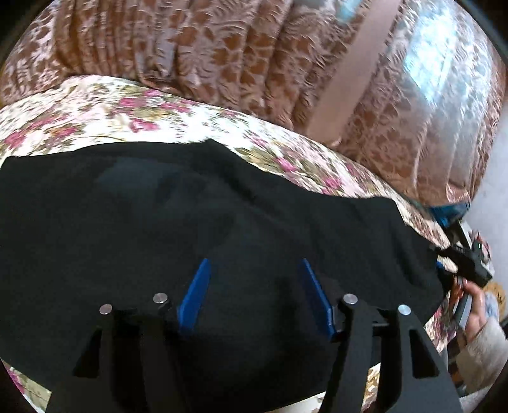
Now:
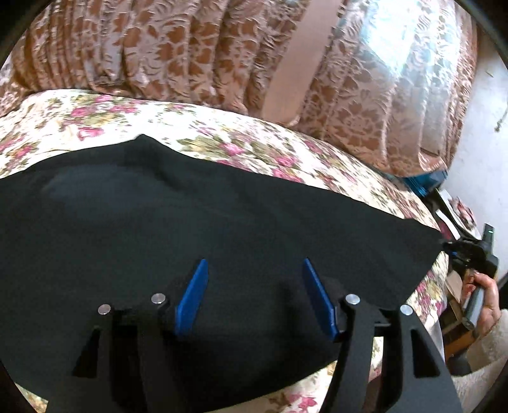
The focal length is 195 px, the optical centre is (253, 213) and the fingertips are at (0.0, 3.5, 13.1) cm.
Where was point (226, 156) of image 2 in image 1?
[282, 171]
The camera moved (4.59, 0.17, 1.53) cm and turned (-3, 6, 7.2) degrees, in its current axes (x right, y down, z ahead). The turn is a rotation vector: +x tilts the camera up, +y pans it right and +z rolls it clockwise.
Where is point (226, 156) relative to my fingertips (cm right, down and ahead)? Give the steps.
Same point in image 1: (282, 171)
Lens distortion: small
Corrected for the turn = (282, 171) rotated by (3, -6, -7.2) degrees = (256, 159)
Parallax in x = 256 − 226 = 30 px
Pixels from centre = 256 − 253 = 3 px
Depth = (focal length × move right − pixels from centre × move ahead) / parallax = (195 × 4.59 − 3 × 1.53) / 30 = (895.05 − 4.59) / 30 = 890.46 / 30 = 29.7 cm
Right of the camera ≈ -4.3 cm
Down from the camera ≈ -9.0 cm
From the fingertips = (right, down, depth) − fingertips = (-4.3, -9.0, 29.7) − (0.0, 3.5, 13.1) = (-4.3, -12.5, 16.6) cm
Would the fingertips close on that exact spot? no
